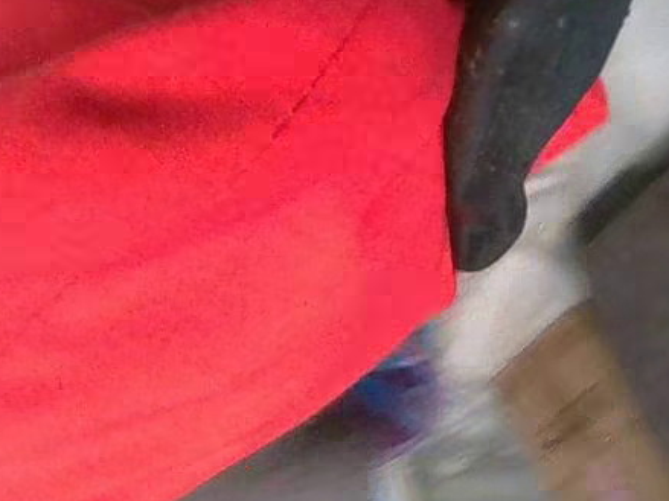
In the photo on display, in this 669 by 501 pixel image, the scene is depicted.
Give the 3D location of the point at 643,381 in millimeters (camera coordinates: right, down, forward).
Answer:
(407, 173, 781)

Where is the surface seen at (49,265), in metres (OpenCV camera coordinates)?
(-0.029, 0.002, 0.062)

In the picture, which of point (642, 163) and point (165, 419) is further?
point (642, 163)

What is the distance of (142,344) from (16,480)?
0.103 ft

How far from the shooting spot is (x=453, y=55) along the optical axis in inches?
2.27

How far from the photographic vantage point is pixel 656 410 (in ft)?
2.508

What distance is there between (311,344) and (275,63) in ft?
0.120

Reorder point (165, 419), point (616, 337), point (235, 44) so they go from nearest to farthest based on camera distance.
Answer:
point (235, 44), point (165, 419), point (616, 337)

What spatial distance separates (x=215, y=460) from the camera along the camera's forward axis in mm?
90

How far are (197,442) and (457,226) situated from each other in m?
0.047

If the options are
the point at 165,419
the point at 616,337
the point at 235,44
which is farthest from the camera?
the point at 616,337

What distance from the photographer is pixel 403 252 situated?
0.239 feet

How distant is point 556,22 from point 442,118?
14mm

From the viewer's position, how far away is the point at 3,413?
0.232ft

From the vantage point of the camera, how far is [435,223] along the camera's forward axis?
72mm

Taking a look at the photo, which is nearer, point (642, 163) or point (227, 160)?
point (227, 160)

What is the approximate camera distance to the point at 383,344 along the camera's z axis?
89 millimetres

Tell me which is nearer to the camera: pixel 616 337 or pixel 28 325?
pixel 28 325

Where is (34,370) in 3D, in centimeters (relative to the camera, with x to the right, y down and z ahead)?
(-3.4, 1.4, 6.8)

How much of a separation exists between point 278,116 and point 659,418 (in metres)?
0.852

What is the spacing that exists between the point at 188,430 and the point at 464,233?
4.5 cm

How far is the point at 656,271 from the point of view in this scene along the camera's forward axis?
80.9 centimetres

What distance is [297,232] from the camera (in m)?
0.064
